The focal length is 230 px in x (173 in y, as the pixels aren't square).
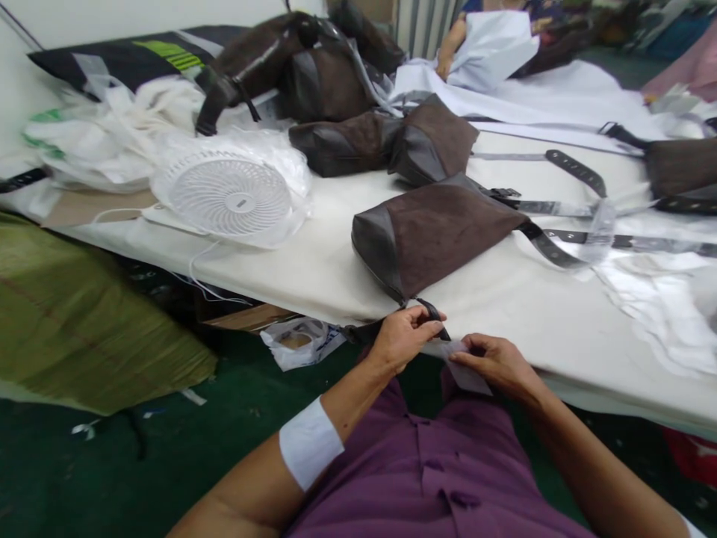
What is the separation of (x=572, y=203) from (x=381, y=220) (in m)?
0.479

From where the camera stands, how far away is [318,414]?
0.250m

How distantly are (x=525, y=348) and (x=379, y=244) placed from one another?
327 millimetres

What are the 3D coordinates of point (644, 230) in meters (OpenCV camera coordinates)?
(0.657, -0.118, 0.463)

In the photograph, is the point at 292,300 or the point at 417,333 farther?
the point at 292,300

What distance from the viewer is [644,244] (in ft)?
1.403

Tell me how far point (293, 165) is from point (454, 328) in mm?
534

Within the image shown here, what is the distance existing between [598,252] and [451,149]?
0.431m

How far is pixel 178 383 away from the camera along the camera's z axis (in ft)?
3.418

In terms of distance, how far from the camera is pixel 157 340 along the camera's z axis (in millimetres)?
883

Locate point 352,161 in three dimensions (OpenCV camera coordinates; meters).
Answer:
(-0.011, -0.363, 0.610)

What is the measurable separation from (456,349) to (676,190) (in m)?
0.809

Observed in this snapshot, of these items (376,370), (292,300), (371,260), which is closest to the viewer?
(376,370)

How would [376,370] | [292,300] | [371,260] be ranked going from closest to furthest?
[376,370]
[371,260]
[292,300]

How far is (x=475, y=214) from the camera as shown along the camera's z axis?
14.73 inches

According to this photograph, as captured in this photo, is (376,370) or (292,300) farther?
(292,300)

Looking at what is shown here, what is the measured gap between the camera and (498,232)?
398mm

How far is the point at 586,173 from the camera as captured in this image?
57.3cm

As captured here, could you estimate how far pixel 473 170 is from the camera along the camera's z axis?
25.30 inches

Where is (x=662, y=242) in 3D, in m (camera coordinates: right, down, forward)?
(0.647, -0.075, 0.423)

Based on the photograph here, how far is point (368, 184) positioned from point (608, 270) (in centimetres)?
59.8

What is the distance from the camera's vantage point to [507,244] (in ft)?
1.510
